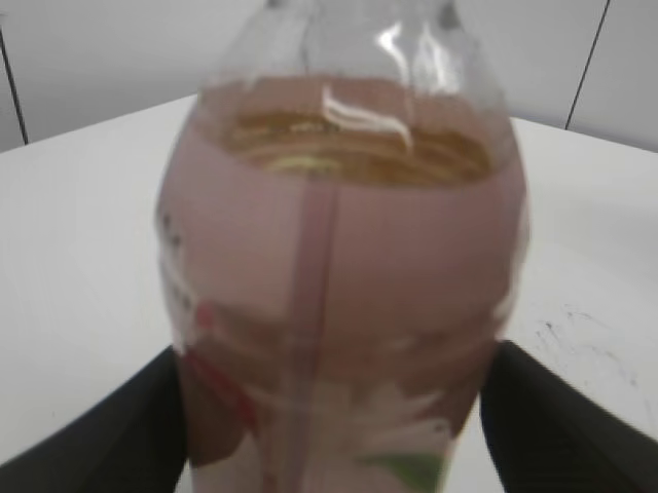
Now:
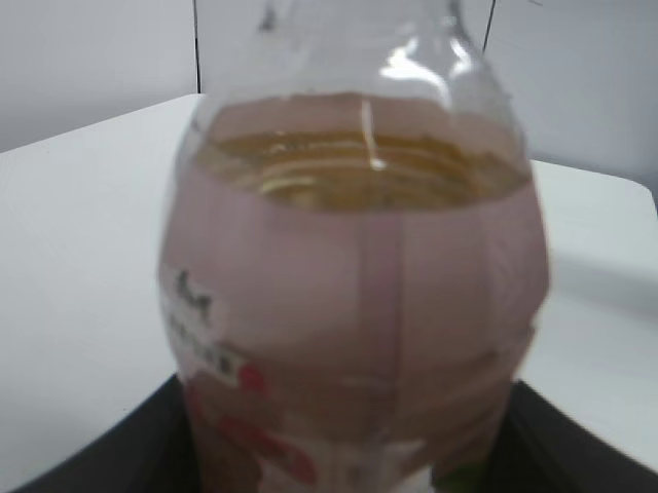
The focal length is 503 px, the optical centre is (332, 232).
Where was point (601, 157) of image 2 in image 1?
out of view
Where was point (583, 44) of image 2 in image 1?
out of view
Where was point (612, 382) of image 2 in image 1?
out of view
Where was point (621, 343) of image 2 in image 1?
out of view
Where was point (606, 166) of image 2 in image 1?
out of view
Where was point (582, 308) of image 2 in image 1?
out of view
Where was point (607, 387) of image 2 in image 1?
out of view
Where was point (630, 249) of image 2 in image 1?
out of view
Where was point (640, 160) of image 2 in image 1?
out of view
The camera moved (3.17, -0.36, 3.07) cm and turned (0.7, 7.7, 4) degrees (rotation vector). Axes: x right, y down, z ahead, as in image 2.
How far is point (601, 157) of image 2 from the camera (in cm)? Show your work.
In image 1: out of view, so can't triangulate
Depth by eye: about 46.4 cm
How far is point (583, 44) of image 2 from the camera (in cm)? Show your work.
In image 1: out of view, so can't triangulate
Depth by eye: about 43.7 cm
